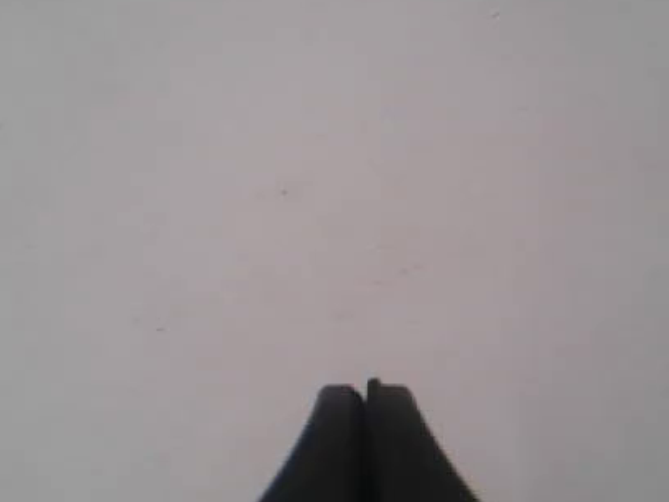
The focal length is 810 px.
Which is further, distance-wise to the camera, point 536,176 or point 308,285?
point 536,176

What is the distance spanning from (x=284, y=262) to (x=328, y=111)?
0.091 meters

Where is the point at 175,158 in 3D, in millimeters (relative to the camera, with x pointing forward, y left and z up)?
(346, 68, 39)

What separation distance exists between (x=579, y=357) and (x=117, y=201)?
0.188 metres

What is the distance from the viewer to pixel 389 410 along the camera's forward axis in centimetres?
10.6

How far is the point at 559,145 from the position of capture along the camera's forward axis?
0.329m

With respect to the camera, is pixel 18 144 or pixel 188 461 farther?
pixel 18 144

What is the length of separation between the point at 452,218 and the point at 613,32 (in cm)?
14.6

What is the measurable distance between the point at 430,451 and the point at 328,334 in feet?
0.590

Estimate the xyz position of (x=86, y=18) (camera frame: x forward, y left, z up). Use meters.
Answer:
(0.432, 0.131, 0.123)

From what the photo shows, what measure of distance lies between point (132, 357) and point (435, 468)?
201 mm

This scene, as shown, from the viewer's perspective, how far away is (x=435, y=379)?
25.9 cm

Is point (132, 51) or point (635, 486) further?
point (132, 51)

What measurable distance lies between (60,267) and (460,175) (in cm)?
15.8

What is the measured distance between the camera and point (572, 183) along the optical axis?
1.026 ft

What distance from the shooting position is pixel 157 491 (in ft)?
0.794

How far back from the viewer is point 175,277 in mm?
299

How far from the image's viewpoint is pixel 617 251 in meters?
0.287

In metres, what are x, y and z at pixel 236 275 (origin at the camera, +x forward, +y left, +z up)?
(0.297, 0.036, -0.009)

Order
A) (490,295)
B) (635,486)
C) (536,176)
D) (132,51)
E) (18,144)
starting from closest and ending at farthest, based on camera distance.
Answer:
(635,486)
(490,295)
(536,176)
(18,144)
(132,51)

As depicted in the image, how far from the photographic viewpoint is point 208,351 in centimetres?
27.5

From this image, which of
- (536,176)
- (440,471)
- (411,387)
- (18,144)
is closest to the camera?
(440,471)

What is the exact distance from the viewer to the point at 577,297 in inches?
10.85
